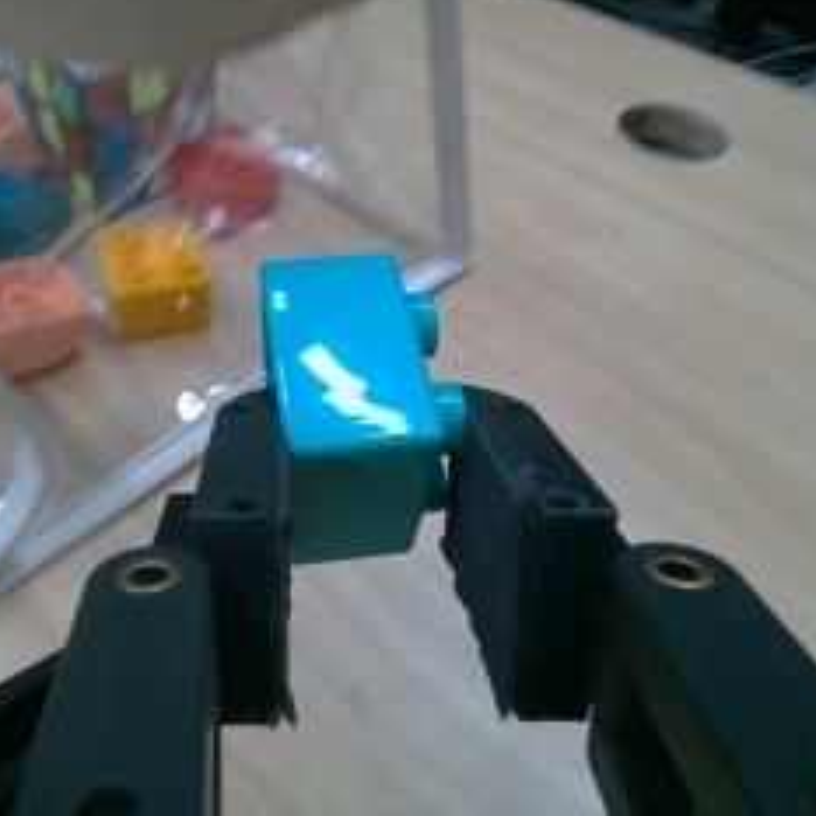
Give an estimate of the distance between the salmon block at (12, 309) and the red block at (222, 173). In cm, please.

10.0 centimetres

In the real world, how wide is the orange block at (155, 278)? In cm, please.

Roughly 3.1 centimetres.

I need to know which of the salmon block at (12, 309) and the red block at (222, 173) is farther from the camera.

The red block is farther.

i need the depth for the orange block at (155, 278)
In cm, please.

Maybe 24.1 centimetres.

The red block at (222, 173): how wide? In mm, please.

That'd be about 39 millimetres.

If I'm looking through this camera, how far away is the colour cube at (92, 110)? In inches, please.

Depth: 10.2 inches.

